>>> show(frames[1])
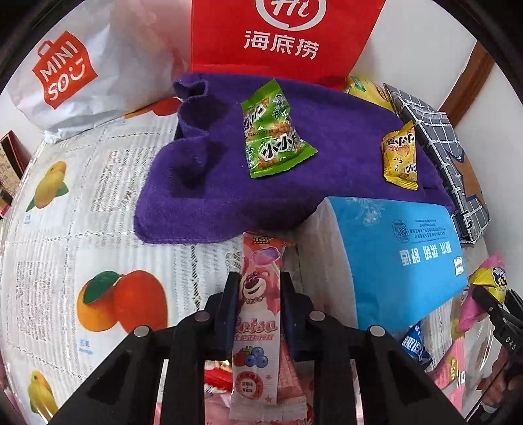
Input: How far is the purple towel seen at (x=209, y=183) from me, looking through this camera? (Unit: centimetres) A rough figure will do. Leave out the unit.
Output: 16
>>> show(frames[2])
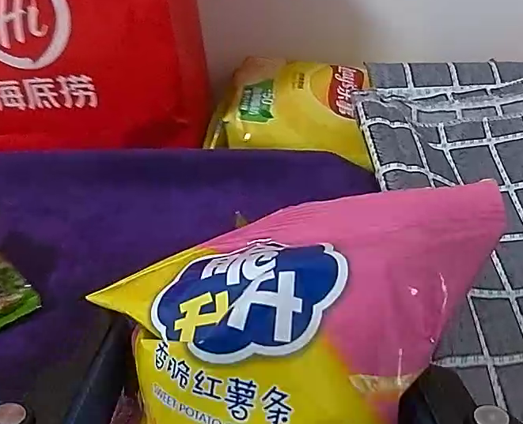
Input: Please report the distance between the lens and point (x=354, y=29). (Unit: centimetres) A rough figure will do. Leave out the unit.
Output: 41
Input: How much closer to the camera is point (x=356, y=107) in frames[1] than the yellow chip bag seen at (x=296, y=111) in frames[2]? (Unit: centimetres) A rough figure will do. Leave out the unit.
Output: 12
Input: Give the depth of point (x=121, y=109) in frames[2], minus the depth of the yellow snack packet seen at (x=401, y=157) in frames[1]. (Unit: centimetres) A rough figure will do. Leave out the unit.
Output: 15
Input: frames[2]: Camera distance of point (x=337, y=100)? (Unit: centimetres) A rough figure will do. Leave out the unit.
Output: 38
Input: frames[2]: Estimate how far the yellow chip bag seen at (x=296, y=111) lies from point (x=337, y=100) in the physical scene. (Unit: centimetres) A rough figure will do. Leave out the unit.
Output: 4
